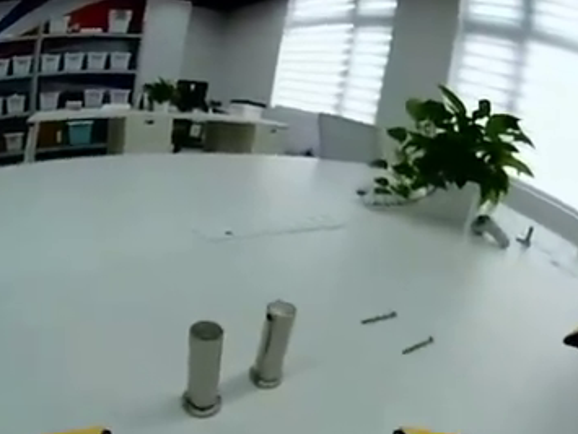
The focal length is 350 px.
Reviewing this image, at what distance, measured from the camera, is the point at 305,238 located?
1.703ft

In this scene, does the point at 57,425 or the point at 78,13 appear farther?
the point at 78,13

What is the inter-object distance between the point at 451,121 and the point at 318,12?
3.56 m

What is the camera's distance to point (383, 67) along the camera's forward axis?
3.04 m

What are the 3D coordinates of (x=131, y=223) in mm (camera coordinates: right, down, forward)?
(-218, 3, 448)

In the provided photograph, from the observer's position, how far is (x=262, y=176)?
86.8 centimetres

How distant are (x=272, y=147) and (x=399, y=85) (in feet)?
4.46

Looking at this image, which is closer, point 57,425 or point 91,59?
point 57,425

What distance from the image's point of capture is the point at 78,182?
1.955 ft

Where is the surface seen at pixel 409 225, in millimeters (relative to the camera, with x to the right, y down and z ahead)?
(266, 10, 734)

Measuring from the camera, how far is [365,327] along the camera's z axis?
0.32 m

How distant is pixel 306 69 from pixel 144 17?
273.6 cm

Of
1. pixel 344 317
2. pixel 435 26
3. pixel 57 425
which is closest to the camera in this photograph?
pixel 57 425

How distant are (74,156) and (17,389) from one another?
495.8 cm

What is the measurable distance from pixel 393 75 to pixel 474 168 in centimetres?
239.7

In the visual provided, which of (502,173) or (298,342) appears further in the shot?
(502,173)

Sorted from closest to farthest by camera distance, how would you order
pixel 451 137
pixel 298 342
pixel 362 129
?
pixel 298 342 → pixel 451 137 → pixel 362 129

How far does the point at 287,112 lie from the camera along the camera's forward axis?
13.475 feet

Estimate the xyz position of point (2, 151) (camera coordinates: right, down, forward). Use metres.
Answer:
(-3.859, -1.151, 3.539)

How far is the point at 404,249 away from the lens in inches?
22.63

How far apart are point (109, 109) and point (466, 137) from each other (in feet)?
9.85

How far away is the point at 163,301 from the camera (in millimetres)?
296

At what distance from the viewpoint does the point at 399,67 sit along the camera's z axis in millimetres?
2787
